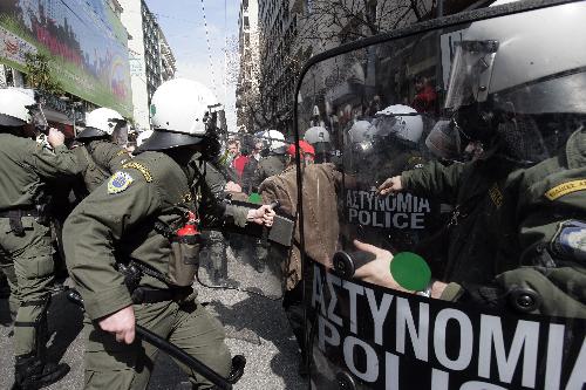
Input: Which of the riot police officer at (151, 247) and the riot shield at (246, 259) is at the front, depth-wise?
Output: The riot police officer
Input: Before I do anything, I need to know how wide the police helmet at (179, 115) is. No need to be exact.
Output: Approx. 25 centimeters
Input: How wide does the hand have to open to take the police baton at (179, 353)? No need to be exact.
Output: Approx. 4 centimeters
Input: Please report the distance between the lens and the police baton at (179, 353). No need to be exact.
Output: Approx. 213 centimeters
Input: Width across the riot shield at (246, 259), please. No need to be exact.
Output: Approx. 50 centimeters
